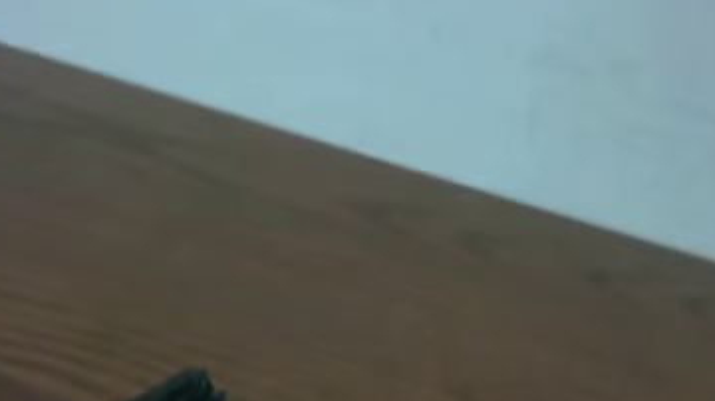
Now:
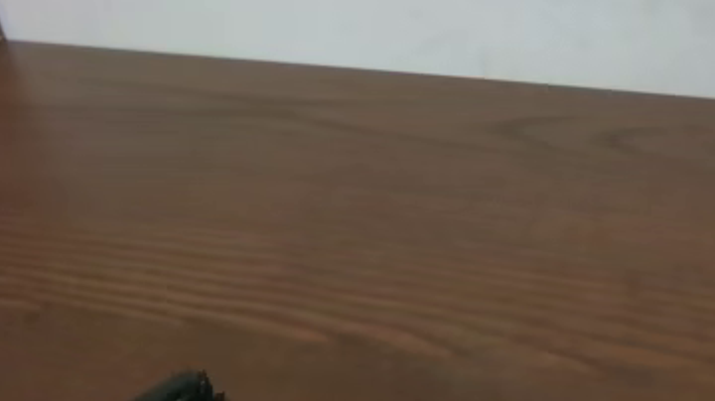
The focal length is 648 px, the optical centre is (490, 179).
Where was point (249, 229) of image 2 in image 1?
[65, 269]
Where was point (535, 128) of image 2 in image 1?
[399, 214]
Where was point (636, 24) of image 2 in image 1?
[515, 135]
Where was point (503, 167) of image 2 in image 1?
[359, 250]
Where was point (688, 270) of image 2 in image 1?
[516, 389]
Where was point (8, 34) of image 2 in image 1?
out of view
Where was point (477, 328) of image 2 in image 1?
out of view
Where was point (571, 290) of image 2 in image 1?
[399, 394]
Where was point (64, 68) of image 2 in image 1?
out of view
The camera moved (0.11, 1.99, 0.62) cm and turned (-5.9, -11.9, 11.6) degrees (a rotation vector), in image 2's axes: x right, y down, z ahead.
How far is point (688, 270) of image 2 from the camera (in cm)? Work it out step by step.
Match in image 1: (516, 389)
Lens distortion: small
Corrected for the turn = (516, 389) rotated by (5.9, 11.9, -11.6) degrees = (687, 301)
Disparity in y = 301 − 270 = 31 px
Pixels from centre = 301 − 179 = 122 px
Depth = (focal length × move down − pixels from centre × move ahead) ÷ disparity = (648 × 1.99 − 122 × 0.62) ÷ 31 = (1289.52 − 75.64) ÷ 31 = 1213.88 ÷ 31 = 39.2 cm
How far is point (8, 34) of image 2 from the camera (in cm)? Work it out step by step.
Match in image 1: out of view, so can't triangulate
Depth by eye ≈ 64.0 cm
